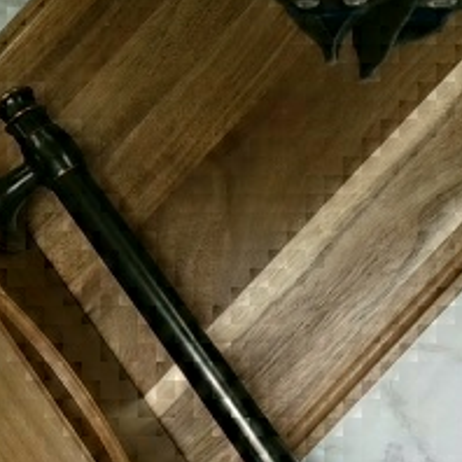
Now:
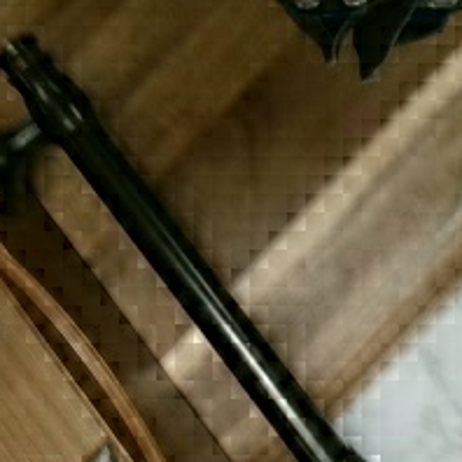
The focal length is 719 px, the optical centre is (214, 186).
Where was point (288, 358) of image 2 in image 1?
[260, 395]
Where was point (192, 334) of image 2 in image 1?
[173, 372]
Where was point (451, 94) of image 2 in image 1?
[412, 150]
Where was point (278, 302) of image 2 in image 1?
[256, 339]
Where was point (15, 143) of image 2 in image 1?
[10, 185]
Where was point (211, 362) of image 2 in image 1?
[191, 400]
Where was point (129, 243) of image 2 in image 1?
[113, 281]
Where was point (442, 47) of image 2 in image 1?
[404, 104]
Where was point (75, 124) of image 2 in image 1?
[65, 169]
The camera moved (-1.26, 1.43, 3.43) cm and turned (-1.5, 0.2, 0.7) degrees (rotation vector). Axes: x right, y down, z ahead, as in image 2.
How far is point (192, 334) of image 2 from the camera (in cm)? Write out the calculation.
In image 1: (173, 372)
Lens distortion: small
Corrected for the turn = (173, 372) rotated by (1.5, -0.2, -0.7) degrees = (173, 353)
Shift in x = 173 - 192 = -19 px
Pixels from centre = 173 - 214 = -41 px
Depth = (focal length * move right - pixels from centre * move ahead) / shift = (719 * (-1.26) - (-41) * 3.43) / (-19) = (-905.94 - (-140.63)) / (-19) = -765.31 / (-19) = 40.3 cm
